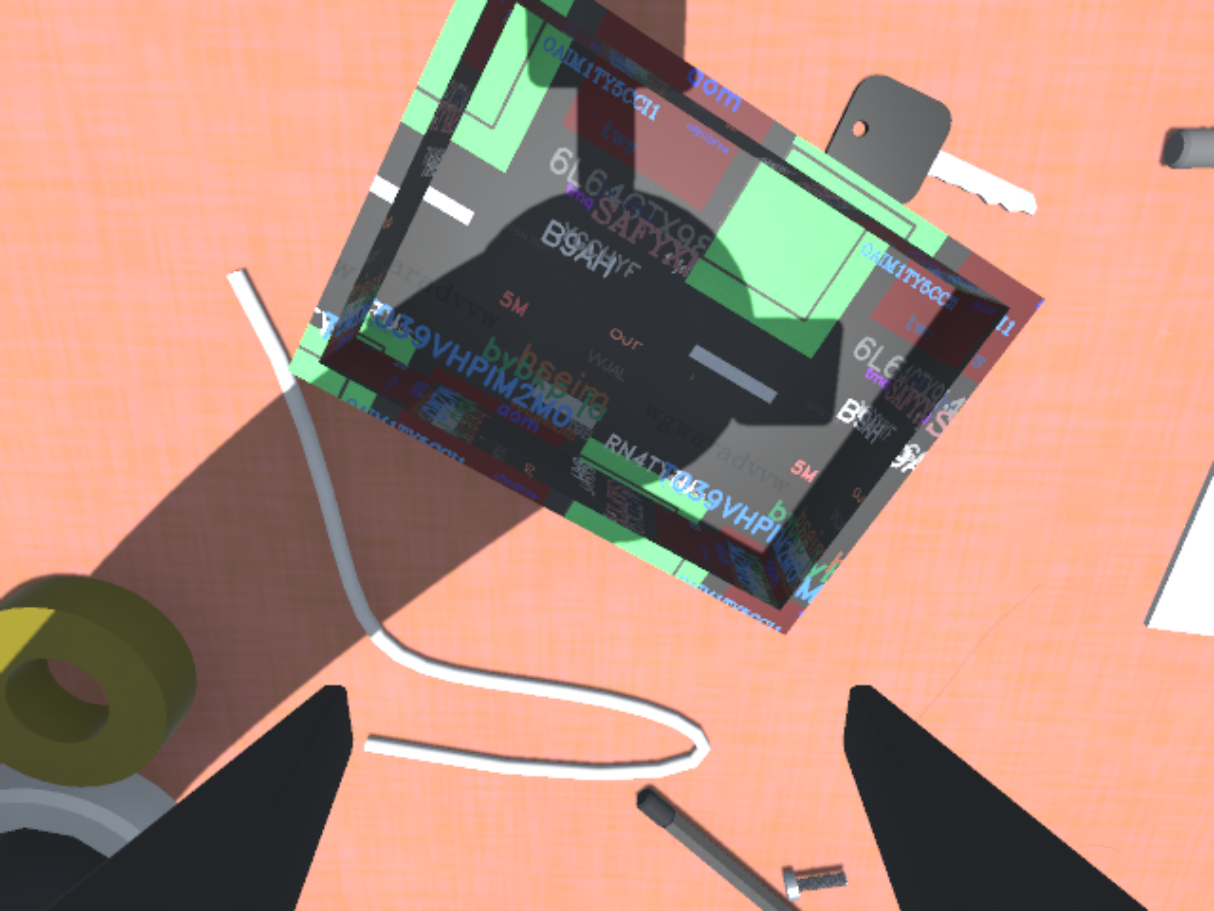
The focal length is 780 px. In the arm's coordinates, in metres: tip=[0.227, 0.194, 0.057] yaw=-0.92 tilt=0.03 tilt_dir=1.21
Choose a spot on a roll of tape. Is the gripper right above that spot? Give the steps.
Roll of tape: at (114, 655)
Spot straight below the gripper: (606, 428)
Offset right in the image ≈ -0.151 m
Offset up in the image ≈ -0.069 m
Image right, in the arm's axes = (cos(yaw), sin(yaw)) = (cos(-0.92), sin(-0.92)) = (0.606, -0.796)
Image up, in the arm's axes = (-sin(yaw), cos(yaw)) = (0.796, 0.606)
Move = offset right · image right + offset up · image up = -0.151 · (0.606, -0.796) + (-0.069) · (0.796, 0.606) = (-0.146, 0.078) m
New position = tip + move = (0.227, 0.194) + (-0.146, 0.078) = (0.081, 0.272) m
Distance to move = √((-0.146)² + 0.078²) = 0.166 m
Lined up (within 0.02 m)? 0.166 ≥ 0.02, so no
